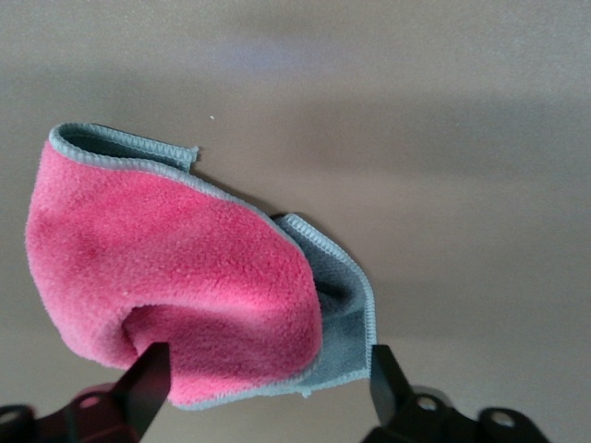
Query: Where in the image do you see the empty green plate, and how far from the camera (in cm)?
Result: I can't see the empty green plate here.
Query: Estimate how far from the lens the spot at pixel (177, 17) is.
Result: Along the camera's viewing axis, the spot at pixel (177, 17) is 14.2 centimetres out.
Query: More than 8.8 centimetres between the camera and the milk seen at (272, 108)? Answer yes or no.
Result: No milk in view, so I can't say.
